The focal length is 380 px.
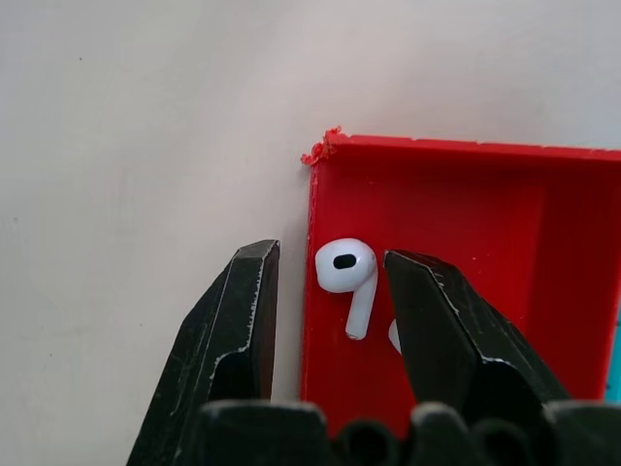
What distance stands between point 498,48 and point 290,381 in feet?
0.36

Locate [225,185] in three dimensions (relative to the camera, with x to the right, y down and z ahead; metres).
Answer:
(-0.023, -0.013, 0.108)

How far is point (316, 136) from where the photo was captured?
0.11 m

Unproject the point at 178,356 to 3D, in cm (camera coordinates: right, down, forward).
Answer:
(-2.1, 2.0, 6.2)

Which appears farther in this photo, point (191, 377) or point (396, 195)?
point (396, 195)

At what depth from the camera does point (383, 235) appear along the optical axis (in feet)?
0.37

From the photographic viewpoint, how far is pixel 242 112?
0.11m

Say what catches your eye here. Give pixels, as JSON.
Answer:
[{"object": "low red tray", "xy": [466, 215]}]

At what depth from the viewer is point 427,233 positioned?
11.2 centimetres

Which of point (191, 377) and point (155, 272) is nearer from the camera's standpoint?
point (191, 377)

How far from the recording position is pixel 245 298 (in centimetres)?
7.0

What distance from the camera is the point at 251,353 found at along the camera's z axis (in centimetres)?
6.1

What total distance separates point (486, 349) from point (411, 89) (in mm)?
74

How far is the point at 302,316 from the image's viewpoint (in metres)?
0.11

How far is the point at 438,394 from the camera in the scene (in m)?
0.07

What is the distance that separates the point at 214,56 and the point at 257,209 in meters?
0.04

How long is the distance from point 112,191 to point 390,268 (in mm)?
81
